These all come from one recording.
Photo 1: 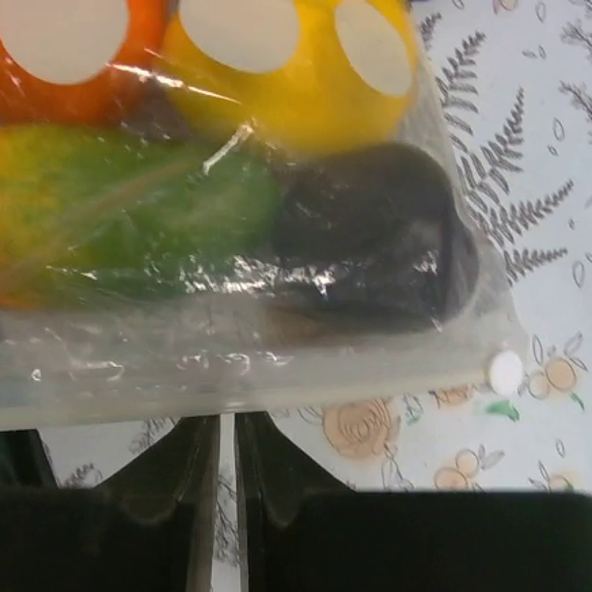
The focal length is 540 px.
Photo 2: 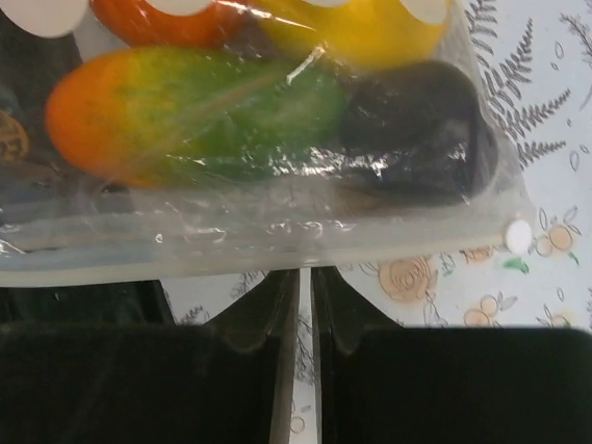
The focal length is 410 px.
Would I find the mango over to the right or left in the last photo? Left.
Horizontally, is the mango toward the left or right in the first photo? Left.
